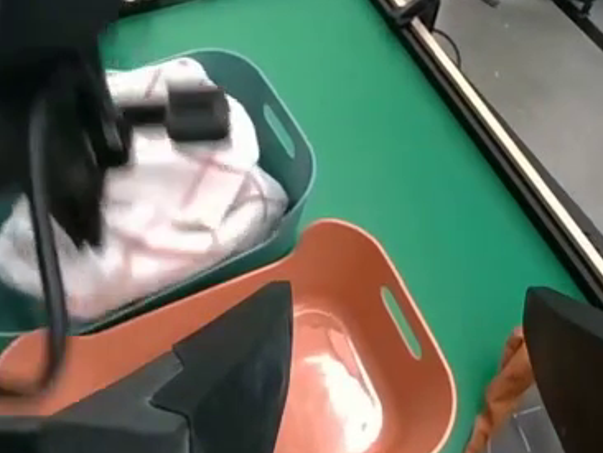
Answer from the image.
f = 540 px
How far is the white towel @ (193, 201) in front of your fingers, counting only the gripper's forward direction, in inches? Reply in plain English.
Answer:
Along the tool axis, the white towel @ (193, 201) sits beyond the tool tip by 11.9 inches.
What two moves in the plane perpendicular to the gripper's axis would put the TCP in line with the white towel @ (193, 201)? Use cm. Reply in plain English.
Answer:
Aligning the claw with the white towel @ (193, 201) in gripper coordinates takes 14.6 centimeters left and 8.3 centimeters down.
